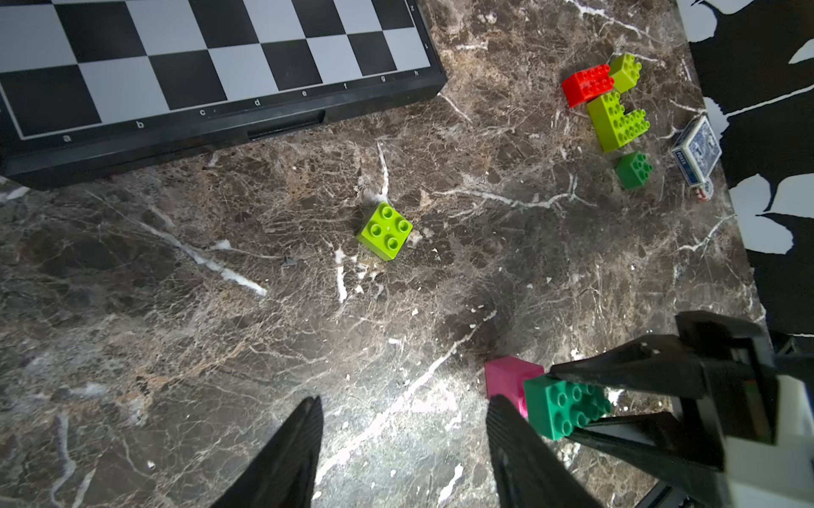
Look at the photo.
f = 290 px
**Question:** Of two statements, 'the chequered board seen at <100, 62> is left of the centre' and 'the chequered board seen at <100, 62> is right of the centre', which is true, the first or the second?
A: the second B: the first
**Answer:** B

**Question:** When the pink lego brick seen at <510, 371> and the lime square brick seen at <383, 235> are slid together sideways, which edge of the pink lego brick seen at <510, 371> makes contact, right or left?
A: right B: left
**Answer:** B

**Question:** In a copy of this image mirrored left-to-right, is the lime square brick seen at <383, 235> to the left or right of the pink lego brick seen at <510, 371>?
A: left B: right
**Answer:** B

